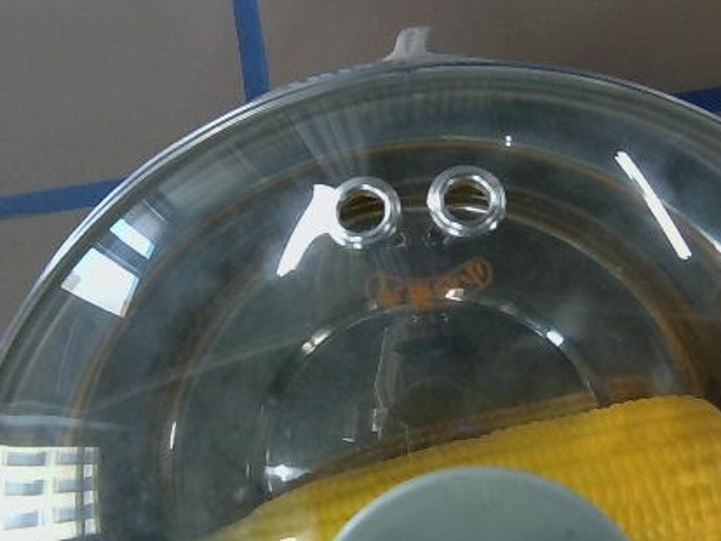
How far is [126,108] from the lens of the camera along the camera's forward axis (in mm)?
343

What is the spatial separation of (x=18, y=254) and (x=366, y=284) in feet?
0.542

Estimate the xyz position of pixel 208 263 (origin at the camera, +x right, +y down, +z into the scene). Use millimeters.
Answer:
(-43, -2, 231)

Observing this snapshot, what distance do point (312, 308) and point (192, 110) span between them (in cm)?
12.3

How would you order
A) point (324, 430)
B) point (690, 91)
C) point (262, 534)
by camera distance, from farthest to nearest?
1. point (690, 91)
2. point (324, 430)
3. point (262, 534)

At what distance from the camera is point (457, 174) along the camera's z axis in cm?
22.9

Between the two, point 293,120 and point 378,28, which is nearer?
point 293,120

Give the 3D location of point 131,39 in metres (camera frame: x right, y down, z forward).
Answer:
(-0.094, -0.095, 0.344)

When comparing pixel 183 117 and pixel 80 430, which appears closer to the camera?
pixel 80 430

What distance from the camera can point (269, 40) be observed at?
33.8 centimetres

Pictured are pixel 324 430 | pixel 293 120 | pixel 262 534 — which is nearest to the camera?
pixel 293 120

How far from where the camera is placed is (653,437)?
0.769 feet

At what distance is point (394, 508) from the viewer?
15.1 centimetres

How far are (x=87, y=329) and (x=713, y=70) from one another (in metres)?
0.257

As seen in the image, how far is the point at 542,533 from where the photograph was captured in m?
0.144

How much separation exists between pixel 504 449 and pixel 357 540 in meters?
0.106

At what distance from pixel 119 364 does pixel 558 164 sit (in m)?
0.133

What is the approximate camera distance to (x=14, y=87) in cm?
34.8

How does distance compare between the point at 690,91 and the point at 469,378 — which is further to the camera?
the point at 690,91

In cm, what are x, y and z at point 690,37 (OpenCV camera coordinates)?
(13.4, -9.5, 32.2)

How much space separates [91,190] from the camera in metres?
0.343

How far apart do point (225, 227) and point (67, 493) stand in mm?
83

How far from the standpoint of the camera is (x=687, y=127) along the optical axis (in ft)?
0.624
